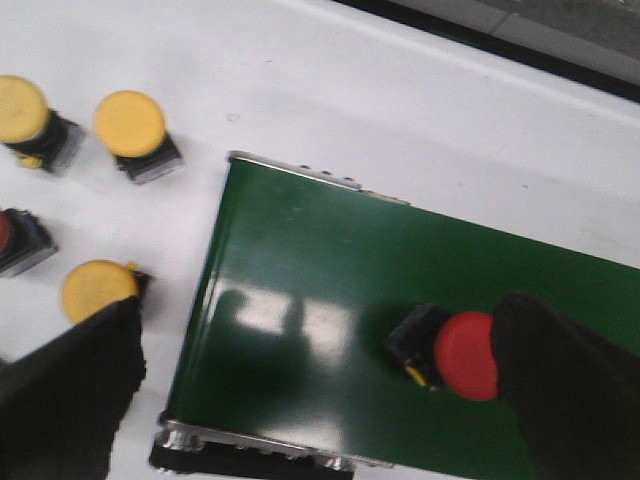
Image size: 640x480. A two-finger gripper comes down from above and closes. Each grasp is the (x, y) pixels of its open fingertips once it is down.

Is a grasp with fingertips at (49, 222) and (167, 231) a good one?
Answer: No

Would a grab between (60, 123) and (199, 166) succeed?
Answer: No

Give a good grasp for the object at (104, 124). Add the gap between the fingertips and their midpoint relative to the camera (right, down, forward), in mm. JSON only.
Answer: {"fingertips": [[92, 160], [183, 117]], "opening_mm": 59, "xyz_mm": [-110, -48, 299]}

